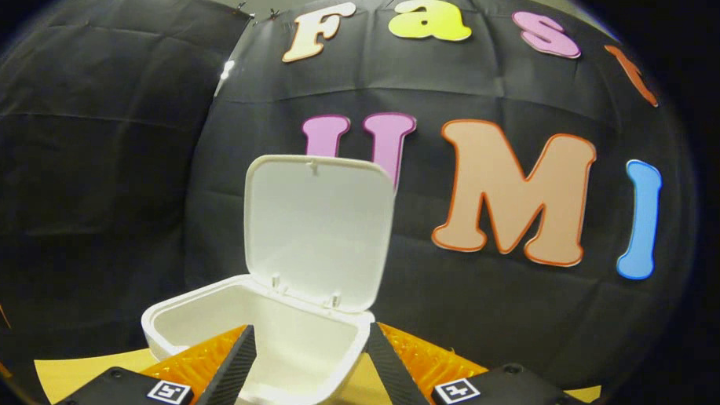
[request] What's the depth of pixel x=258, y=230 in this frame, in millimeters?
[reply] It's roughly 339 millimeters from the lens.
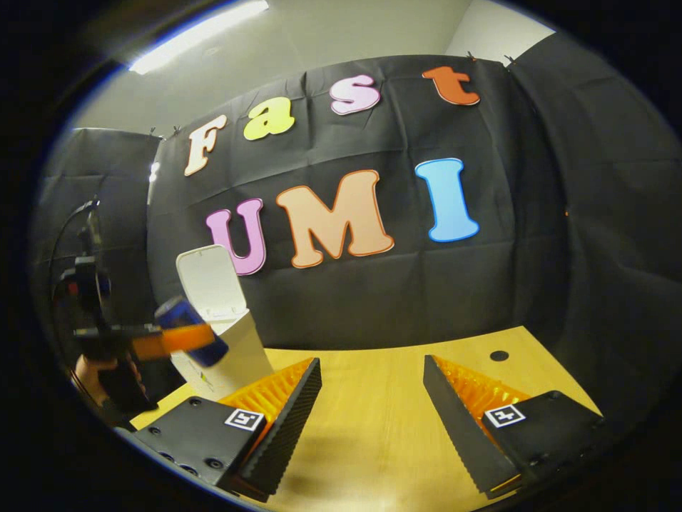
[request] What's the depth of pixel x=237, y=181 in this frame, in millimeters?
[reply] It's roughly 794 millimeters from the lens.
